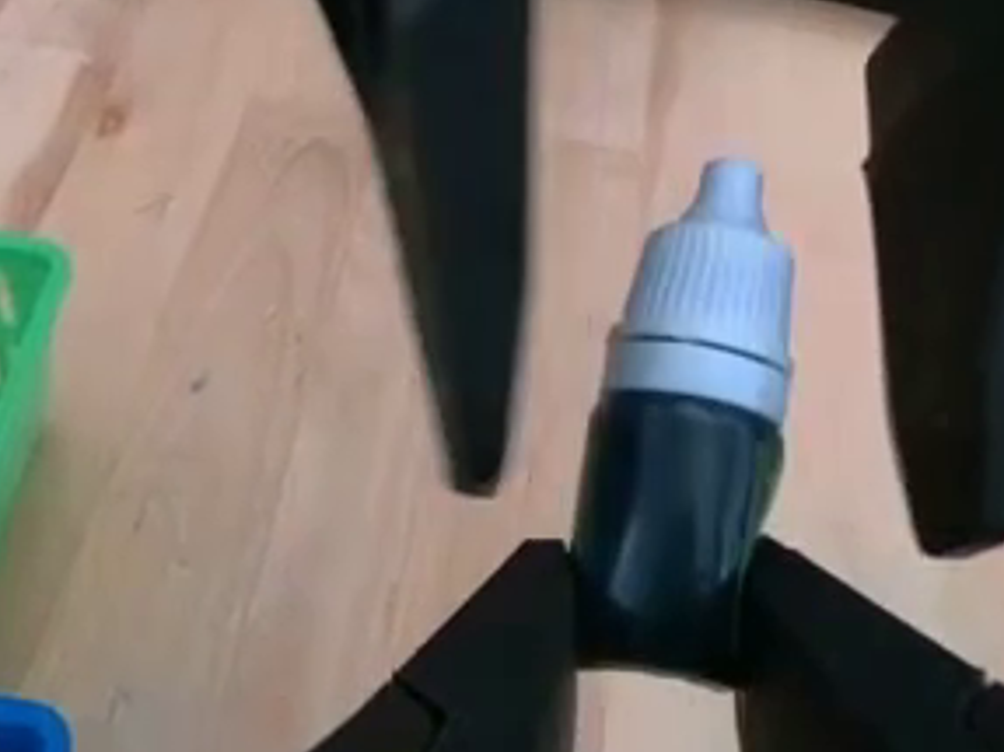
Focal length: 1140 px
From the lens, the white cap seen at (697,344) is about 4 inches away.
